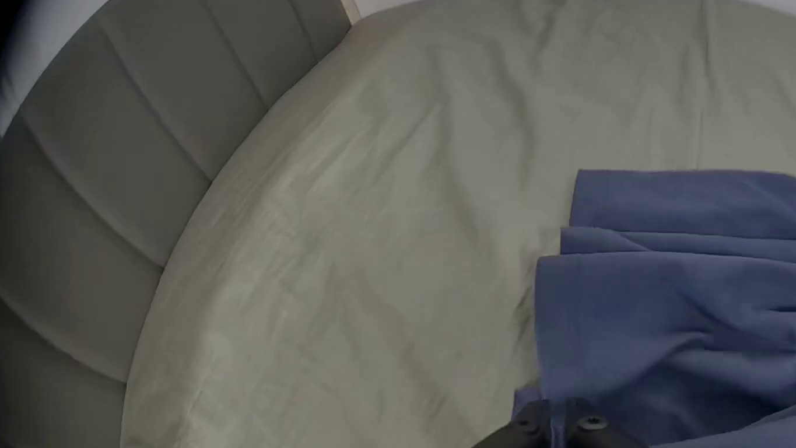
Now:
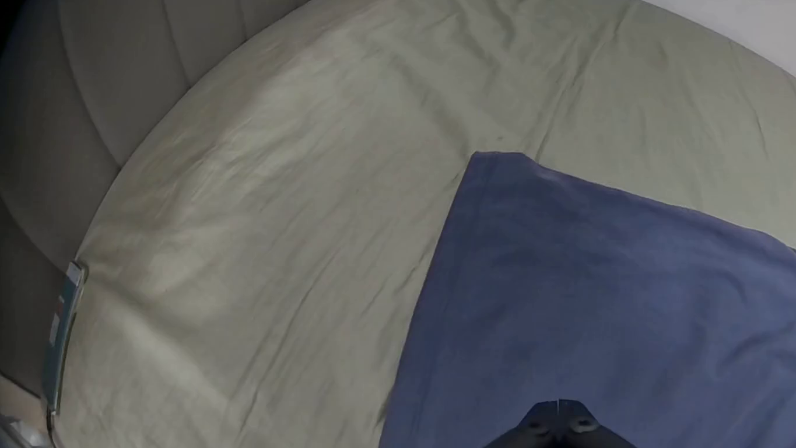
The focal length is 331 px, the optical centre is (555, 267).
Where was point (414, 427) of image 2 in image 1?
out of view
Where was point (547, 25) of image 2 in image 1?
[595, 95]
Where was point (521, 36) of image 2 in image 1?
[550, 145]
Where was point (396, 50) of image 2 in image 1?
[337, 241]
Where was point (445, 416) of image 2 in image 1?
out of view
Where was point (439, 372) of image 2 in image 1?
out of view
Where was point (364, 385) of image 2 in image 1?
out of view
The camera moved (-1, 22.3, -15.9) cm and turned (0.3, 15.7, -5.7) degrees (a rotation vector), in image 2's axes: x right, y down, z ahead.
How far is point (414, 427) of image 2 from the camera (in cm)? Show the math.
Match in image 1: out of view, so can't triangulate
Depth ~ 14.8 cm
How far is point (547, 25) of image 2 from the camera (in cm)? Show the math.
Match in image 1: (595, 95)
Lens distortion: too large to triangulate
Depth ~ 41.5 cm
